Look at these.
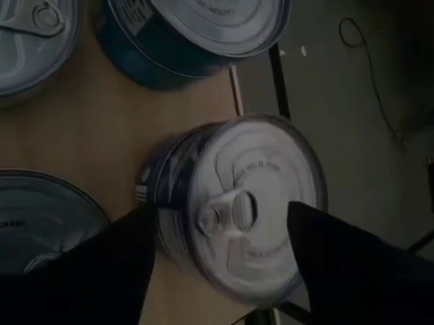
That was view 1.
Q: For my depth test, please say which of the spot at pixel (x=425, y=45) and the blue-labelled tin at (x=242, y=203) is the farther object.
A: The farther one is the spot at pixel (x=425, y=45).
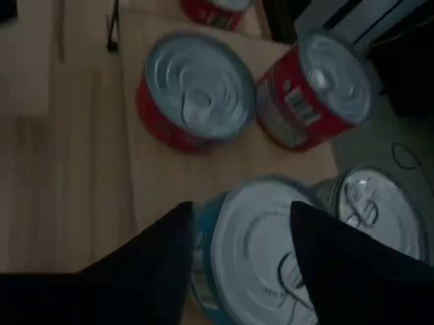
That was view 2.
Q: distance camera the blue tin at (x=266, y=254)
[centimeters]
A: Roughly 15.6 cm from the viewpoint.
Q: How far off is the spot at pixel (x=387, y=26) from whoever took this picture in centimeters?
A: It's roughly 222.8 cm from the lens.
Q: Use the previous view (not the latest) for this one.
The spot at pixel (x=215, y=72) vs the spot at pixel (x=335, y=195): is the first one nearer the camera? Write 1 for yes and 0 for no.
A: 1
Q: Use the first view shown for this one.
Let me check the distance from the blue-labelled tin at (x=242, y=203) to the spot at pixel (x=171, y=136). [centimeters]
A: Straight line: 7.7 cm.
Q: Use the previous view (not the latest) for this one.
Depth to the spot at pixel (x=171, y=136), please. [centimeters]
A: 18.0 cm from the camera.
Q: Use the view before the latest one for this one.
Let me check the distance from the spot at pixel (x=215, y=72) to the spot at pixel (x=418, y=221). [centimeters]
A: They're about 256.4 cm apart.
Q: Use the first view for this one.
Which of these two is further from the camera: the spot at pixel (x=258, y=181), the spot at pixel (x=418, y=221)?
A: The spot at pixel (x=418, y=221) sits farther back.
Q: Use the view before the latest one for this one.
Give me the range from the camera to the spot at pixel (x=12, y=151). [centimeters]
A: About 13.1 cm from the camera.
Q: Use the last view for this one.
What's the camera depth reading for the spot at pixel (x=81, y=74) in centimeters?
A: 24.6 cm.
